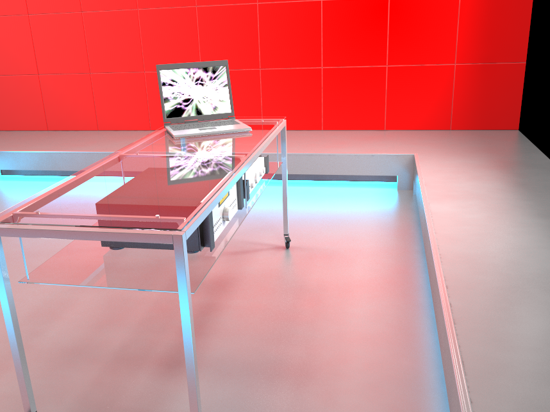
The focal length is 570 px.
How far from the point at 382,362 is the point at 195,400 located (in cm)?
76

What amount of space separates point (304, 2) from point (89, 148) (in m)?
2.00

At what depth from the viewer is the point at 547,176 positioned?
127 inches

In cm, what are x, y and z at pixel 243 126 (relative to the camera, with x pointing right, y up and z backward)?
(-14, 35, -249)

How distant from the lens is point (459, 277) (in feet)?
6.77

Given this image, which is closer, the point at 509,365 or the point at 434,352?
the point at 509,365

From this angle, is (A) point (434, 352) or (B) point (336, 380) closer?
(B) point (336, 380)

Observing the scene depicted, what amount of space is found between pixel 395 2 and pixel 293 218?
6.40 feet

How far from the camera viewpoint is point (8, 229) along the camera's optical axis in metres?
1.46

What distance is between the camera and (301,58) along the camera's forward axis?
4.52 metres

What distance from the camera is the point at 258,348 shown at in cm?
210

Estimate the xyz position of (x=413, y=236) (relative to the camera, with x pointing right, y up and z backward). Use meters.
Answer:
(0.75, -0.16, -3.11)

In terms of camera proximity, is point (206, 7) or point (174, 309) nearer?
point (174, 309)

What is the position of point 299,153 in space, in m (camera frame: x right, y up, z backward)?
(0.17, 0.36, -3.94)

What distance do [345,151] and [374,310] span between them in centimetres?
179

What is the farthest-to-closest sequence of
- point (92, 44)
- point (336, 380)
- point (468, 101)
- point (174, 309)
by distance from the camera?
point (92, 44) > point (468, 101) > point (174, 309) > point (336, 380)

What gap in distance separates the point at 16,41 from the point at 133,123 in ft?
4.05

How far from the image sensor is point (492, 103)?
4375 millimetres

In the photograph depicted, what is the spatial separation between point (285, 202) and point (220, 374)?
117 cm

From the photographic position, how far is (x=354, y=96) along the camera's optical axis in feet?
14.9

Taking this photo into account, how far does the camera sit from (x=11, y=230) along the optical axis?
57.4 inches

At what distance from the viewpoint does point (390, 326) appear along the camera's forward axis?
223cm

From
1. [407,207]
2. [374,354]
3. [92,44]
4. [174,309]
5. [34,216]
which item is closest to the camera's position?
[34,216]
